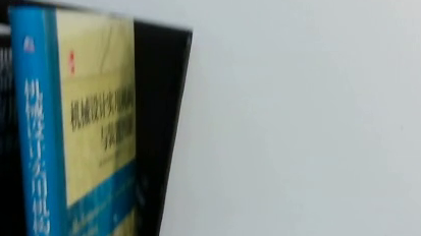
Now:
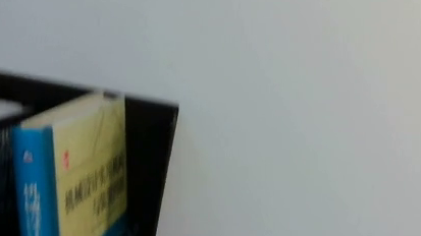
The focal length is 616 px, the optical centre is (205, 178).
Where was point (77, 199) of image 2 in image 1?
[84, 119]
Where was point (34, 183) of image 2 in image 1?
[35, 80]
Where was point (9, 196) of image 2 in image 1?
[8, 135]
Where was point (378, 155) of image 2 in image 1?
[406, 95]
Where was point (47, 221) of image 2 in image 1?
[51, 131]
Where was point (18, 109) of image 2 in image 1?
hidden
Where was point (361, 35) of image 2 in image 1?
out of view
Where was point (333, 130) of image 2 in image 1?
[357, 69]
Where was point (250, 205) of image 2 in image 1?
[268, 156]
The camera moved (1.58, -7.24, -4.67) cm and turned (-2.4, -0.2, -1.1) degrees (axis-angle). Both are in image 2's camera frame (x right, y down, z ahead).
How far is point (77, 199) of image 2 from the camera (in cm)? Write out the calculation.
Same point in image 1: (84, 119)
Lens distortion: small
Corrected for the turn = (84, 119) rotated by (2.4, 0.2, 1.1) degrees = (87, 91)
Shift in y = 91 − 199 = -108 px
Pixels from centre = 91 − 178 = -87 px
Depth = (focal length × move down − pixels from centre × move ahead) / shift = (616 × (-7.24) − (-87) × (-4.67)) / (-108) = (-4459.84 − 406.29) / (-108) = -4866.13 / (-108) = 45.1 cm
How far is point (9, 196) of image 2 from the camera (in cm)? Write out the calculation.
Same point in image 1: (8, 135)
Lens distortion: small
Corrected for the turn = (8, 135) rotated by (2.4, 0.2, 1.1) degrees = (11, 105)
Shift in y = 105 − 196 = -91 px
Pixels from centre = 105 − 178 = -73 px
Depth = (focal length × move down − pixels from centre × move ahead) / shift = (616 × (-7.24) − (-73) × (-4.67)) / (-91) = (-4459.84 − 340.91) / (-91) = -4800.75 / (-91) = 52.8 cm
